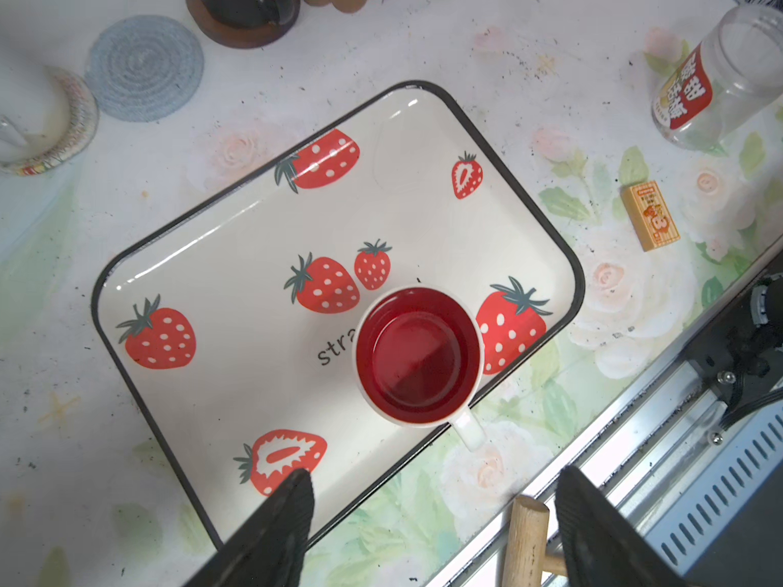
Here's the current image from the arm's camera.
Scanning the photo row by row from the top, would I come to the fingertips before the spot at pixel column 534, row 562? yes
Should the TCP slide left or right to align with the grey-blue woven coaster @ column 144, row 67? left
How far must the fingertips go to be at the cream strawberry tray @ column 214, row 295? 11.0 in
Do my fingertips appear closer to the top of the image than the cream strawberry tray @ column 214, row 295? no
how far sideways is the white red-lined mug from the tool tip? left by 0.5 in
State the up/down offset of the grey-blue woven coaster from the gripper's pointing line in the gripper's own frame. up by 4.8 in
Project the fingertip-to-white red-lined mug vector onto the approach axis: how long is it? 6.9 in
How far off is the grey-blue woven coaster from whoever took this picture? 13.0 in
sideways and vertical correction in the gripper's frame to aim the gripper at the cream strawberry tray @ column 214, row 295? left by 7.4 in, then down by 1.8 in
